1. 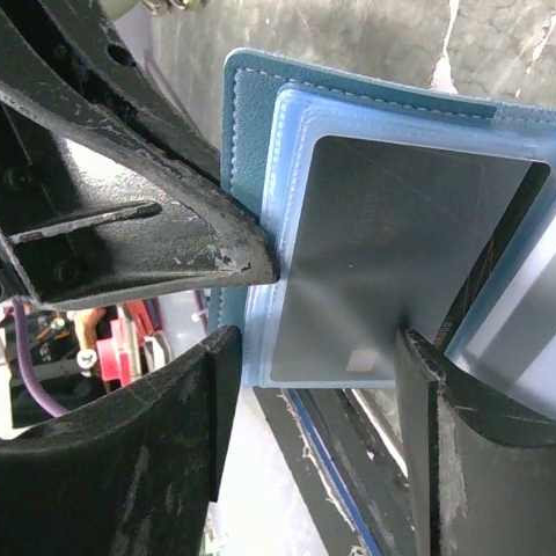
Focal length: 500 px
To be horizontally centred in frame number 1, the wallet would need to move left.
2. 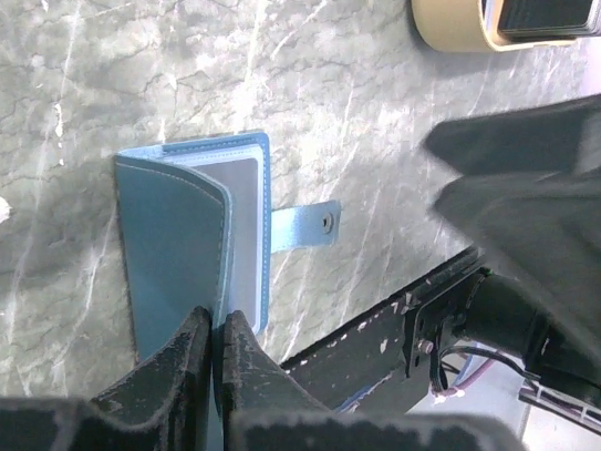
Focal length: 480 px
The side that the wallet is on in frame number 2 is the left.
